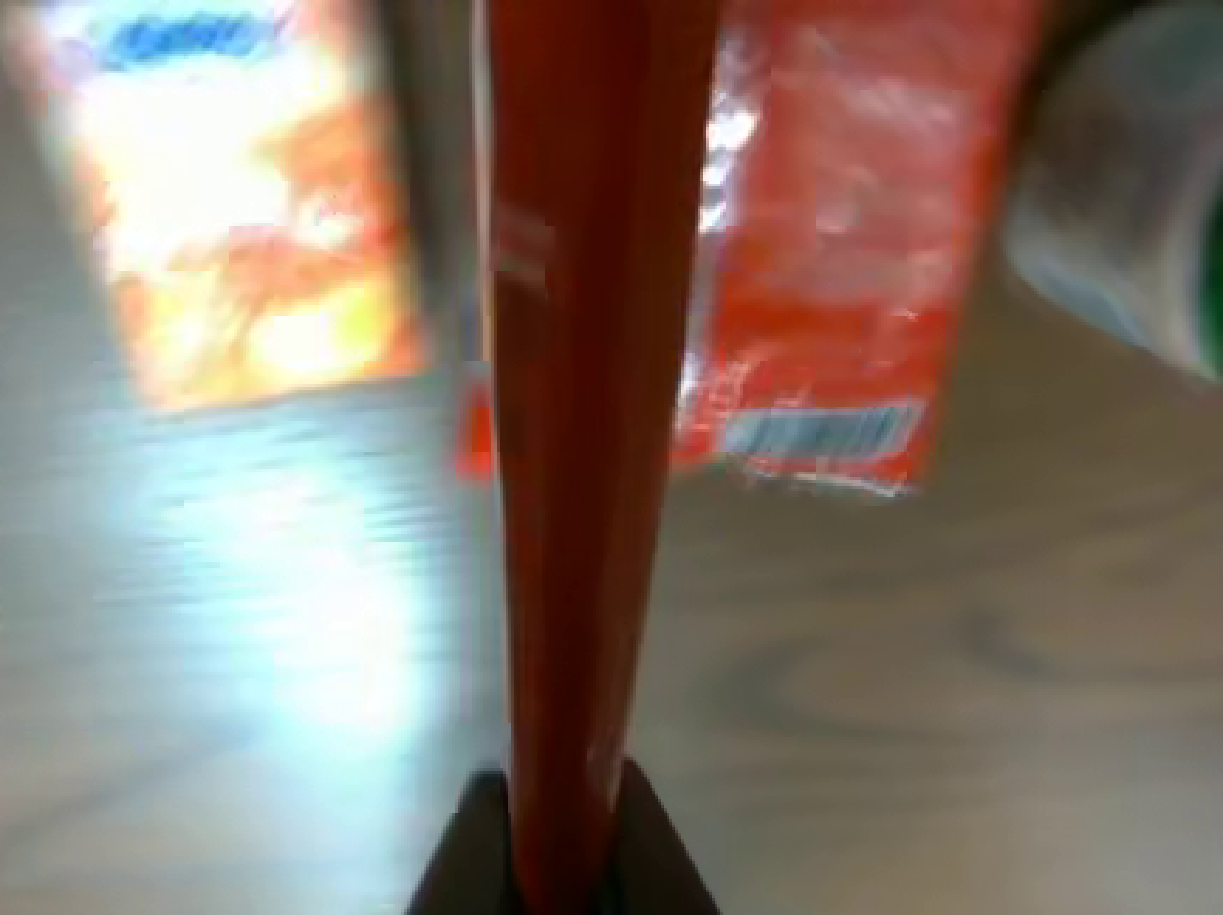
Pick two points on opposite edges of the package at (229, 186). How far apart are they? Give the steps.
True span ≈ 5.4 cm
Opposite edges: (73, 211), (391, 161)
Span in the image = √((391 - 73)² + (211 - 161)²) = 322 px
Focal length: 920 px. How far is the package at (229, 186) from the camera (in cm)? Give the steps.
Depth = focal length · true span / span in the image = 920 · 5.4 / 322 = 15.4 cm
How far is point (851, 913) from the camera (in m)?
0.332
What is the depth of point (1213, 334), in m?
0.150
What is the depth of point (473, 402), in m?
0.210
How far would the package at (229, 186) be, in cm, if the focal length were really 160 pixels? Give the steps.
Depth = focal length · true span / span in the image = 160 · 5.4 / 322 = 2.7 cm
